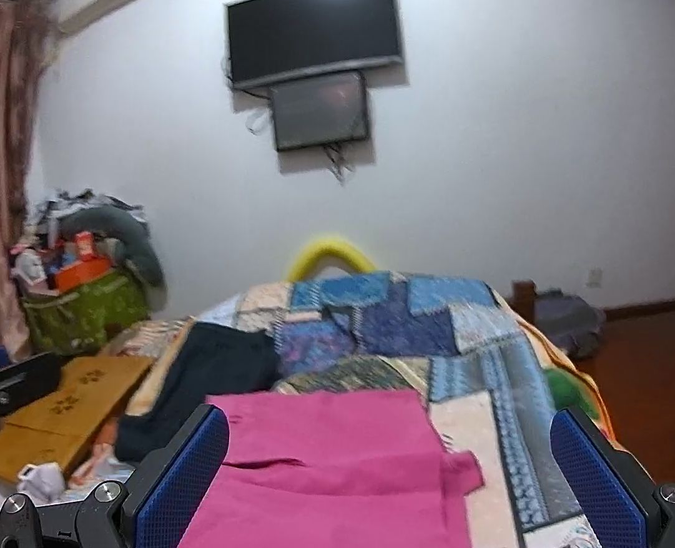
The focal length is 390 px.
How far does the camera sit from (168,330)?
1.158 meters

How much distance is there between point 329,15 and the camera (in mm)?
1354

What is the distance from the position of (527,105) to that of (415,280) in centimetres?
109.5

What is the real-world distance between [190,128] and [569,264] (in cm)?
190.7

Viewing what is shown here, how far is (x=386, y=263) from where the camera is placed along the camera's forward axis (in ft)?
5.587

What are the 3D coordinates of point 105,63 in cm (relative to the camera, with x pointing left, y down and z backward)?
(129.0, -114.4, -157.6)

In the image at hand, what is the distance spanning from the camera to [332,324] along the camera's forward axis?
85.1 cm

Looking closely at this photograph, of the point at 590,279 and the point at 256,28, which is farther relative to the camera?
the point at 590,279

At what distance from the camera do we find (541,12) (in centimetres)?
127.1

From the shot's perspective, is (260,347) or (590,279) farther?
(590,279)

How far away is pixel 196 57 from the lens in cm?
153.1

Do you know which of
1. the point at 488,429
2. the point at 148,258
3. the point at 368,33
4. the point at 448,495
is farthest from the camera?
the point at 148,258

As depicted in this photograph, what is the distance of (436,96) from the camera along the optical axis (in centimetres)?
146.7

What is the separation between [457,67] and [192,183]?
1.290 m

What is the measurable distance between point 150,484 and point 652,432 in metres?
1.452

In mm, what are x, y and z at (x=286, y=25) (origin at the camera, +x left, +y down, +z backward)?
(248, -1054, -1386)

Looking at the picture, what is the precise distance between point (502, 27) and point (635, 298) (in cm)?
153.5

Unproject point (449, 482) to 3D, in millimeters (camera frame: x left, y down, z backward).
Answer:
(-106, 205, -328)

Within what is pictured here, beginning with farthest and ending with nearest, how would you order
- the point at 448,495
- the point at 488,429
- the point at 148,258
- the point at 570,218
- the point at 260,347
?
the point at 148,258 > the point at 570,218 > the point at 260,347 > the point at 488,429 > the point at 448,495

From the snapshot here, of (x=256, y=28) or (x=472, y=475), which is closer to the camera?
(x=472, y=475)

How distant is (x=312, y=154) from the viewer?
5.271 feet

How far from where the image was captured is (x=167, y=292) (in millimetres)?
1867

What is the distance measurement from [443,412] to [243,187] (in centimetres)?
143.8
